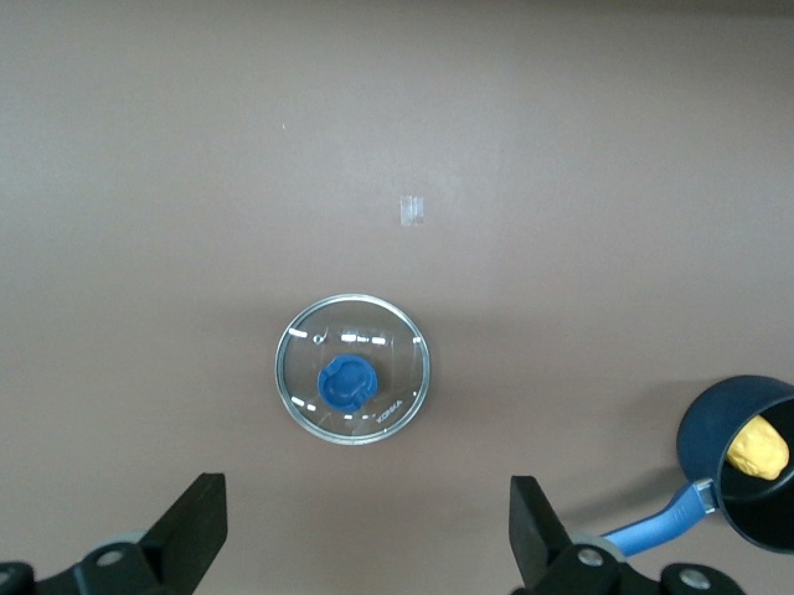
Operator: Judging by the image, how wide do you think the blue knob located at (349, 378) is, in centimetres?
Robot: 6.1 centimetres
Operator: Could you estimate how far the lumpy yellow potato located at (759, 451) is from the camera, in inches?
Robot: 19.8 inches
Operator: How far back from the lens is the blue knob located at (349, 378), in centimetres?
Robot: 49.5 centimetres
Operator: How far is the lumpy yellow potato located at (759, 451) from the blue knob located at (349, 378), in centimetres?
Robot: 44.0 centimetres
